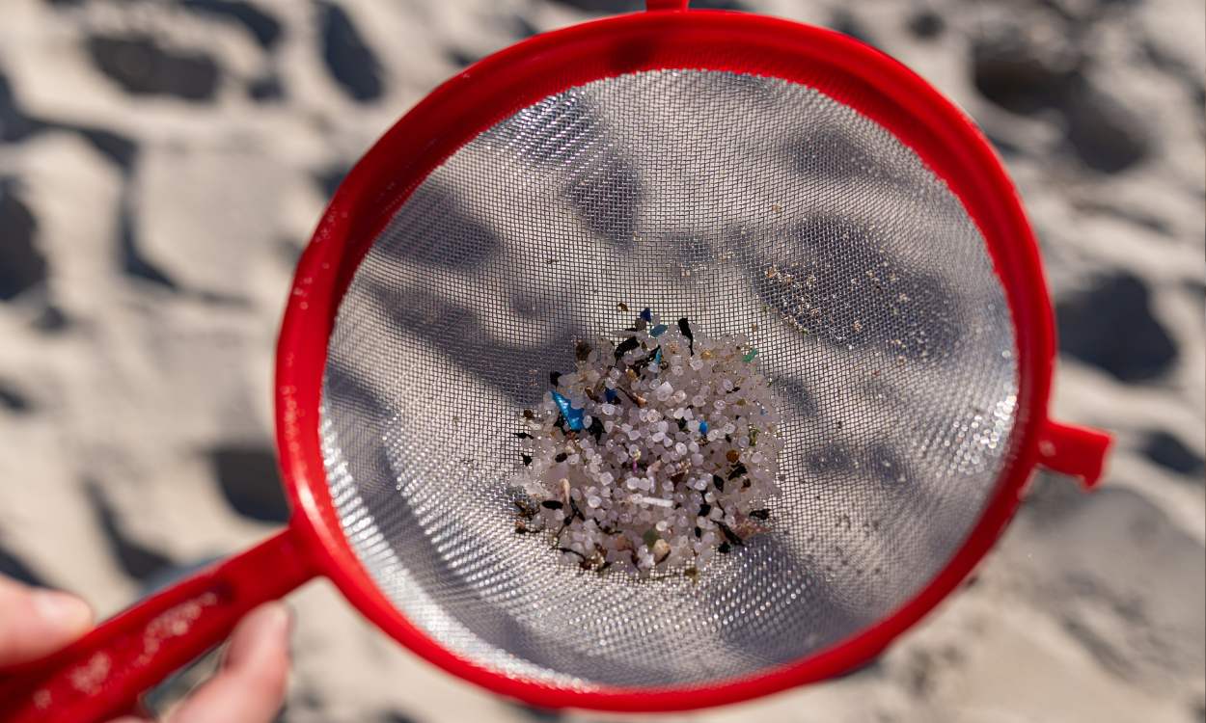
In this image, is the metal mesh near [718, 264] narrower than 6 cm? no
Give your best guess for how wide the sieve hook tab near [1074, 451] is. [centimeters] approximately 1.2 cm
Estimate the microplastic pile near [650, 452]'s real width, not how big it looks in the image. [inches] approximately 2.1 in
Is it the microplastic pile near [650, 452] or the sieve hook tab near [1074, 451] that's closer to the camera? the sieve hook tab
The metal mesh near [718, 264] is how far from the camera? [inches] approximately 11.4 in
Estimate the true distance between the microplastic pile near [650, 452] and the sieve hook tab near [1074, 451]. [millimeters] approximately 91 mm
